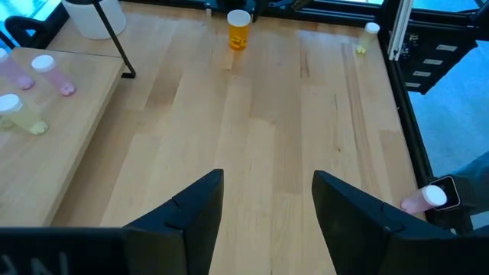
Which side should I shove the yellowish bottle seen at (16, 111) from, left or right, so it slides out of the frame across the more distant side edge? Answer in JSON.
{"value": "left"}
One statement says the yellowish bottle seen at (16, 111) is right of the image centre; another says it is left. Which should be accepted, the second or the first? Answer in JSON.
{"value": "the second"}
